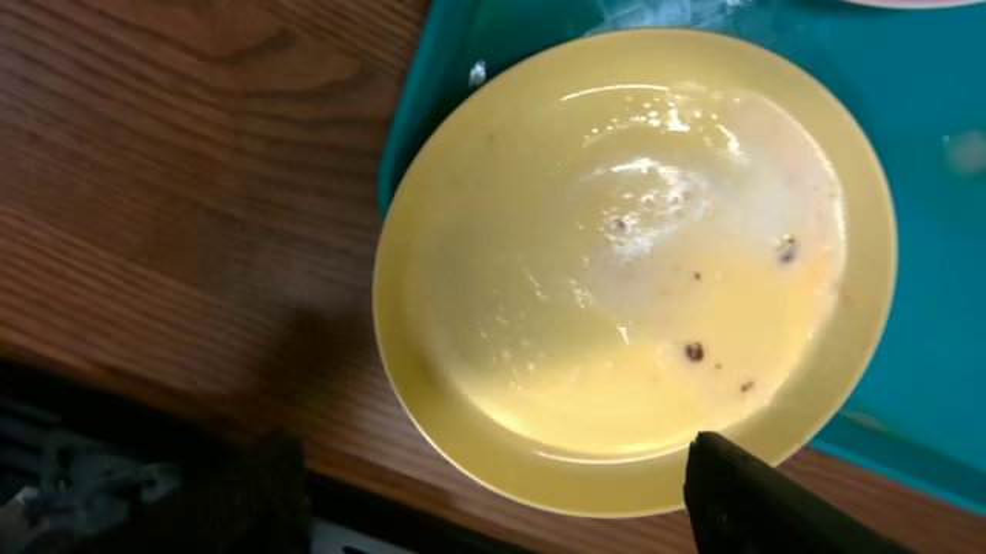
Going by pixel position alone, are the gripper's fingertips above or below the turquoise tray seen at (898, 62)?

Below.

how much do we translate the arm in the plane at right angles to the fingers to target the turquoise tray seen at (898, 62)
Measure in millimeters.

Right by 138mm, up by 64mm.

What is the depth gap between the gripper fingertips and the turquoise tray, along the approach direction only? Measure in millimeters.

114mm.

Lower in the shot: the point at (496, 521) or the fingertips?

The point at (496, 521).

